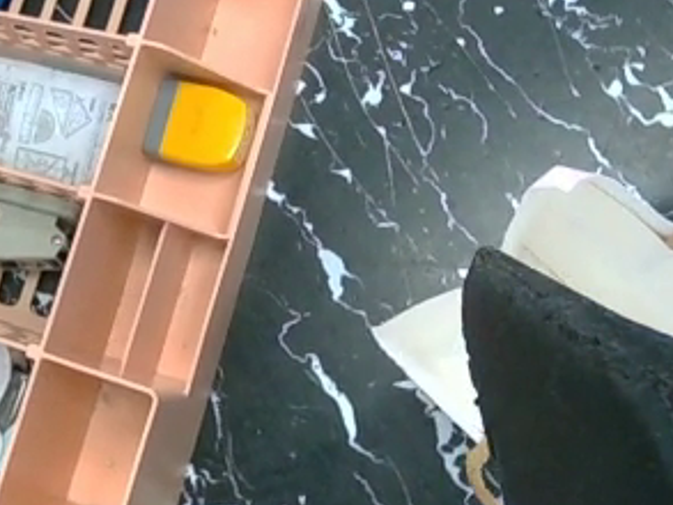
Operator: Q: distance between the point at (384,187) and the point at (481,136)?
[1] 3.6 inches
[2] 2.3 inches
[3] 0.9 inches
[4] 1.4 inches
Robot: [2] 2.3 inches
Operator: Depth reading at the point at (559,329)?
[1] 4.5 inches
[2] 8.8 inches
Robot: [1] 4.5 inches
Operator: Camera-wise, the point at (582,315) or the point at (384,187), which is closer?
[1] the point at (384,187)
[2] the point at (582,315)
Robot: [2] the point at (582,315)
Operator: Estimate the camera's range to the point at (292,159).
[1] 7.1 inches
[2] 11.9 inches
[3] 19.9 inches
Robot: [3] 19.9 inches
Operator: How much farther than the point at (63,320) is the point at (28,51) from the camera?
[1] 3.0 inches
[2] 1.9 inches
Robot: [1] 3.0 inches
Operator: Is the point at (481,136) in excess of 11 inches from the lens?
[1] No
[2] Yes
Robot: [2] Yes
